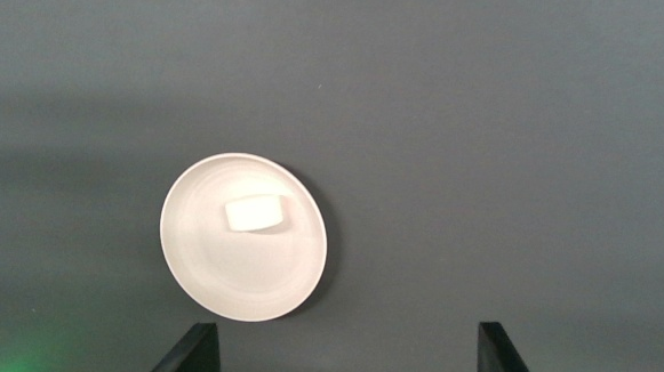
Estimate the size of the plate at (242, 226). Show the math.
Actual size ≈ 19.6 cm
Edge pixels: (181, 175), (304, 298)
Size in pixels = √((304 - 181)² + (298 - 175)²) = 174 px
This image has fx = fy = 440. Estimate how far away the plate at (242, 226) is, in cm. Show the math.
Distance from the camera = focal length · actual size / size in pixels = 440 · 19.6 / 174 = 49.6 cm
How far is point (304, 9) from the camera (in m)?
0.47
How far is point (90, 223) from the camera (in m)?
0.55
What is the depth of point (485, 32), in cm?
45.3
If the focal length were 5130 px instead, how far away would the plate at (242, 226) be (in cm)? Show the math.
Distance from the camera = focal length · actual size / size in pixels = 5130 · 19.6 / 174 = 577.9 cm
